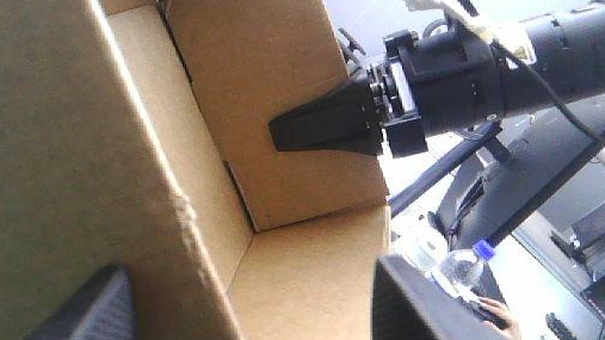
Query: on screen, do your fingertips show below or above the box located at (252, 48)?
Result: Below.
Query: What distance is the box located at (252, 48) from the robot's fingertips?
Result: Around 0.240 m.
